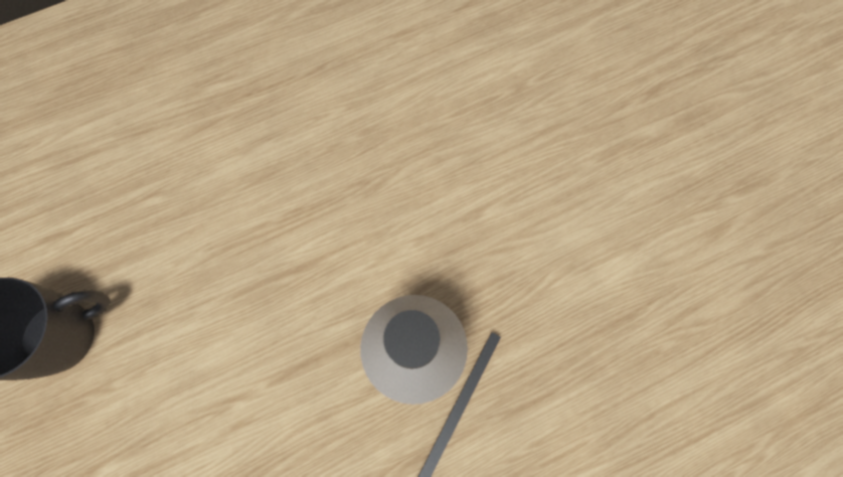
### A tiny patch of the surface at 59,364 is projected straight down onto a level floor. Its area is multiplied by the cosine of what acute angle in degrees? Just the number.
83

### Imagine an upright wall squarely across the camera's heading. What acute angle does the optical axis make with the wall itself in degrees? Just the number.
17

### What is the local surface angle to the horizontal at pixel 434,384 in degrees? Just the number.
61

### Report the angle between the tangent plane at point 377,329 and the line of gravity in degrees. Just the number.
29

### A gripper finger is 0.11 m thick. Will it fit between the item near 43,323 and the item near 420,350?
yes

